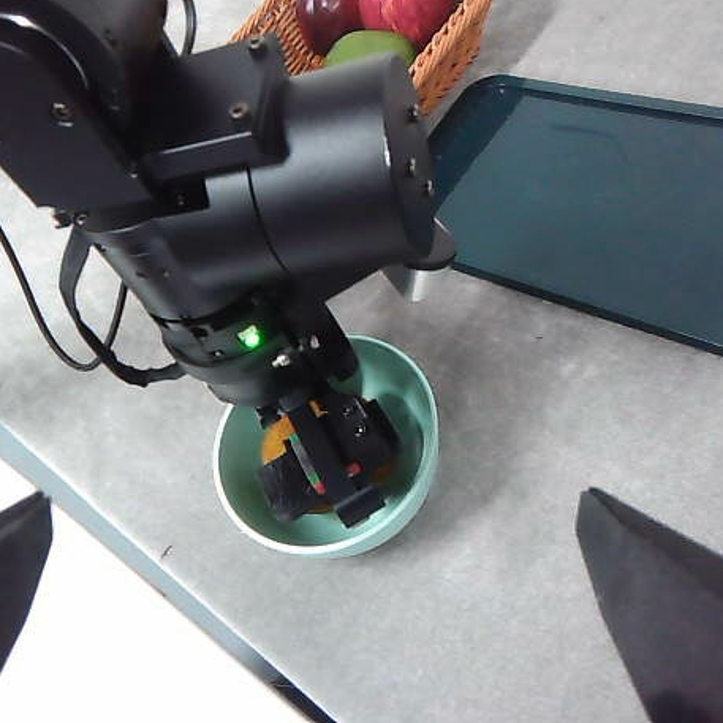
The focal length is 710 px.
direction to move the bowl seen at 405,393 to reach the plate seen at 619,201, left or right: right
The way the plate seen at 619,201 must go, vertically in the frame, to land at the bowl seen at 405,393 is down.
